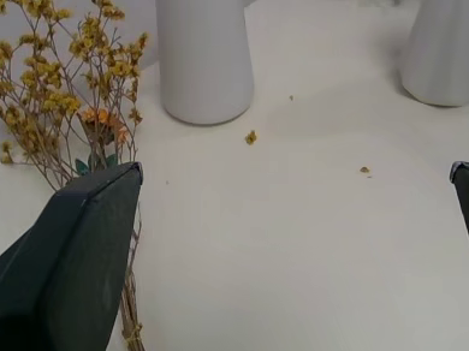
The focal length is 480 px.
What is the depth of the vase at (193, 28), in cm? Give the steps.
Actual span: about 6.8 cm
Edge pixels: (157, 30), (245, 26)
Span in the image = sqrt((245 - 157)^2 + (30 - 26)^2) = 88 px
Depth = focal length * actual span / span in the image = 480 * 6.8 / 88 = 37.1 cm
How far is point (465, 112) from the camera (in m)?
0.39
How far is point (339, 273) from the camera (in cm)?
28.7
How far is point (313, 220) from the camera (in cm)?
31.6
